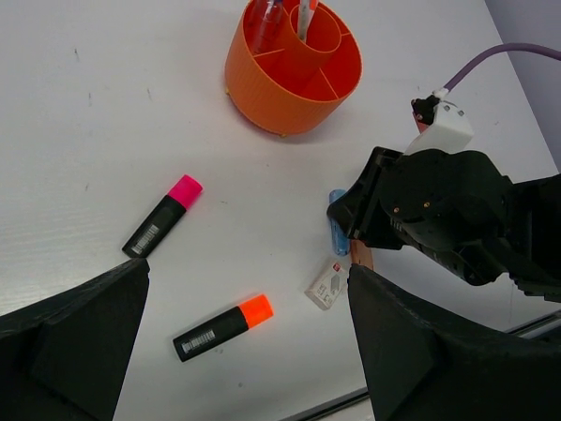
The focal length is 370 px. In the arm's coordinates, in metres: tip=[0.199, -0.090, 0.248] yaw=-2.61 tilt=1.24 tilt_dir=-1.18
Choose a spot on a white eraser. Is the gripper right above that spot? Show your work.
White eraser: pixel (328, 285)
Going straight down, the gripper lands at: (164, 319)
Error right in the picture ≈ 0.176 m
Error up in the picture ≈ 0.043 m
Picture right, in the arm's axes = (cos(yaw), sin(yaw)) = (cos(-2.61), sin(-2.61)) = (-0.862, -0.507)
Picture up, in the arm's axes = (-sin(yaw), cos(yaw)) = (0.507, -0.862)
Move = error right · picture right + error up · picture up = 0.176 · (-0.862, -0.507) + 0.043 · (0.507, -0.862) = (-0.130, -0.126) m
Target = tip + move = (0.199, -0.090) + (-0.130, -0.126) = (0.069, -0.216) m
Length of the move = √((-0.130)² + (-0.126)²) = 0.181 m
Lined up (within 0.02 m)? 0.181 ≥ 0.02, so no
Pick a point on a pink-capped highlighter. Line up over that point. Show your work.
Pink-capped highlighter: pixel (182, 196)
Going straight down, the gripper lands at: (164, 319)
Error right in the picture ≈ 0.004 m
Error up in the picture ≈ 0.123 m
Picture right, in the arm's axes = (cos(yaw), sin(yaw)) = (cos(-2.61), sin(-2.61)) = (-0.862, -0.507)
Picture up, in the arm's axes = (-sin(yaw), cos(yaw)) = (0.507, -0.862)
Move = error right · picture right + error up · picture up = 0.004 · (-0.862, -0.507) + 0.123 · (0.507, -0.862) = (0.059, -0.108) m
Target = tip + move = (0.199, -0.090) + (0.059, -0.108) = (0.258, -0.198) m
Length of the move = √(0.059² + (-0.108)²) = 0.123 m
Already lined up (within 0.02 m)? 0.123 ≥ 0.02, so no
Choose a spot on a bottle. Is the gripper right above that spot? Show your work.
Bottle: pixel (264, 13)
Going straight down, the gripper lands at: (164, 319)
Error right in the picture ≈ 0.063 m
Error up in the picture ≈ 0.316 m
Picture right, in the arm's axes = (cos(yaw), sin(yaw)) = (cos(-2.61), sin(-2.61)) = (-0.862, -0.507)
Picture up, in the arm's axes = (-sin(yaw), cos(yaw)) = (0.507, -0.862)
Move = error right · picture right + error up · picture up = 0.063 · (-0.862, -0.507) + 0.316 · (0.507, -0.862) = (0.106, -0.304) m
Target = tip + move = (0.199, -0.090) + (0.106, -0.304) = (0.305, -0.394) m
Length of the move = √(0.106² + (-0.304)²) = 0.322 m
Lined up (within 0.02 m)? 0.322 ≥ 0.02, so no
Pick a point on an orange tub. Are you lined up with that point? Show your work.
Orange tub: pixel (293, 102)
Going straight down, the gripper lands at: (164, 319)
Error right in the picture ≈ 0.101 m
Error up in the picture ≈ 0.219 m
Picture right, in the arm's axes = (cos(yaw), sin(yaw)) = (cos(-2.61), sin(-2.61)) = (-0.862, -0.507)
Picture up, in the arm's axes = (-sin(yaw), cos(yaw)) = (0.507, -0.862)
Move = error right · picture right + error up · picture up = 0.101 · (-0.862, -0.507) + 0.219 · (0.507, -0.862) = (0.024, -0.240) m
Target = tip + move = (0.199, -0.090) + (0.024, -0.240) = (0.223, -0.330) m
Length of the move = √(0.024² + (-0.240)²) = 0.241 m
Lined up (within 0.02 m)? 0.241 ≥ 0.02, so no
